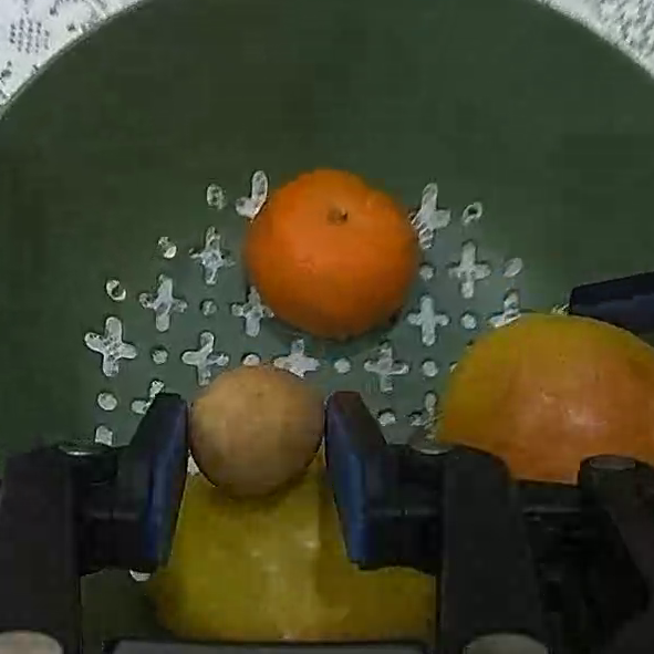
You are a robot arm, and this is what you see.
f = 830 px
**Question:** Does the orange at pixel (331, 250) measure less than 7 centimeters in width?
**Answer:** Yes

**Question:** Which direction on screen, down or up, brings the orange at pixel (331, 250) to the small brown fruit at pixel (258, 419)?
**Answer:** down

